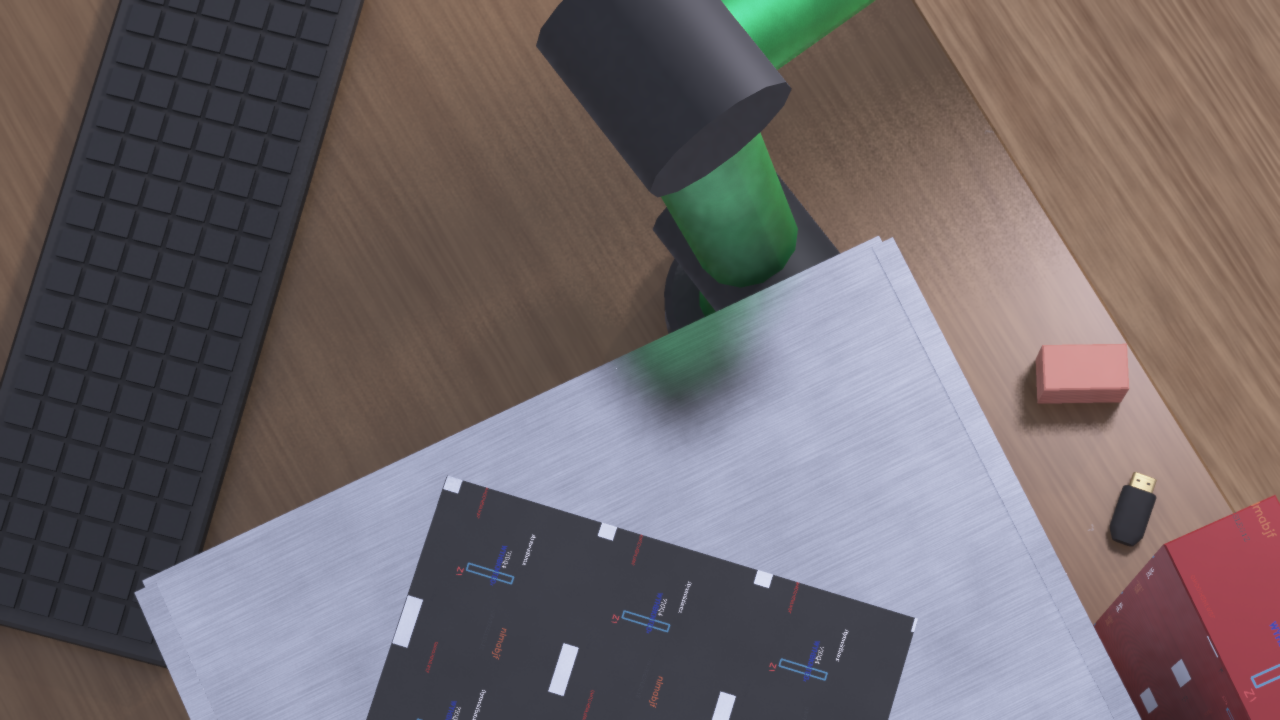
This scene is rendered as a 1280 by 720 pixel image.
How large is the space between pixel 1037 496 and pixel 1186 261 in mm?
830

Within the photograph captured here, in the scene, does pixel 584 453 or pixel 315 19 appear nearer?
pixel 584 453

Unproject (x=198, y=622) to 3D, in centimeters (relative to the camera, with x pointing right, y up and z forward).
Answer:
(-19.7, -11.7, 137.6)

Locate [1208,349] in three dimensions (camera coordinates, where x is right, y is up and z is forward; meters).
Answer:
(0.446, 0.008, 2.423)

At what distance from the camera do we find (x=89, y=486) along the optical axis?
5.413 feet

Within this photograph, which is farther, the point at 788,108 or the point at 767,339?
the point at 788,108

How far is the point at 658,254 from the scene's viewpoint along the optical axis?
5.536 ft

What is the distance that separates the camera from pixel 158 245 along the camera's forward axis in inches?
65.99

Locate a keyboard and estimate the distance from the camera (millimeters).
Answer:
[155,302], 1669 millimeters

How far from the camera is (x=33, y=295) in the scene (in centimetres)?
167.4

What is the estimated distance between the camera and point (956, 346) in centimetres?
167.3

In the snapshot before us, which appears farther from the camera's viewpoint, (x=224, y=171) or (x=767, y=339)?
(x=224, y=171)

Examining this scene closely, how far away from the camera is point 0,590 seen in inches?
64.36

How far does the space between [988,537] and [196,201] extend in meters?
0.526

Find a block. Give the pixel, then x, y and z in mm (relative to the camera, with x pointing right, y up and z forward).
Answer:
[1082, 373], at (234, -7, 1633)

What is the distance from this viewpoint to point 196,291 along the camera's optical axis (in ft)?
5.488

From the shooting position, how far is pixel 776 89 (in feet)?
3.826

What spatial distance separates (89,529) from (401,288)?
0.212 meters

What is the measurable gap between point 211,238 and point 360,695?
39.2cm
